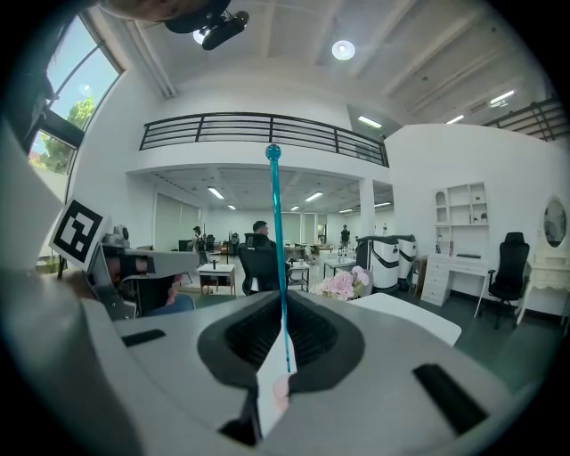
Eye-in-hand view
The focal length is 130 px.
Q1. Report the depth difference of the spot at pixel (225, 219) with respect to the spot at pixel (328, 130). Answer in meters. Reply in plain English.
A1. Depth difference is 3.04 m.

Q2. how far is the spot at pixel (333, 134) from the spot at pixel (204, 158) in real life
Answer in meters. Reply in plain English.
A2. Around 2.74 m.

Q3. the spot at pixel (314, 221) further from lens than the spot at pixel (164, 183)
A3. Yes.

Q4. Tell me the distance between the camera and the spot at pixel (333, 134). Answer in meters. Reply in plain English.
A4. It's 2.63 m away.

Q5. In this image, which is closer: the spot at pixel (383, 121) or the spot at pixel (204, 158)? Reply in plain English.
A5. The nearer one is the spot at pixel (204, 158).

